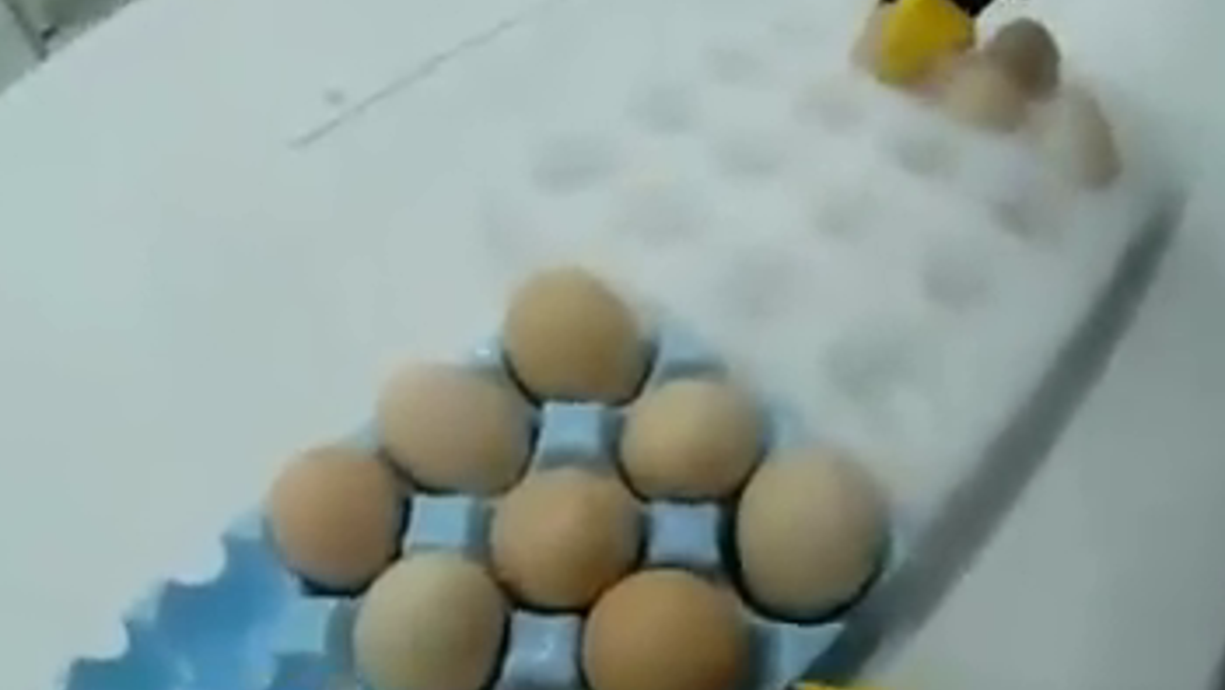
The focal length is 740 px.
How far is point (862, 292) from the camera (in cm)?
23.7
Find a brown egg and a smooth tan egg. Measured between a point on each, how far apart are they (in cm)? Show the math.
Brown egg: at (568, 527), depth ≈ 18.3 cm
Smooth tan egg: at (810, 516), depth ≈ 17.7 cm
Difference across the image ≈ 6.1 cm
Depth difference = 18.3 - 17.7 = 0.6 cm
Total distance = √(difference across the image² + depth difference²) = √(6.1² + 0.6²) = 6.1 cm
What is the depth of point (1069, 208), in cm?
24.3
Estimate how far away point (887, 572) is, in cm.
18.0
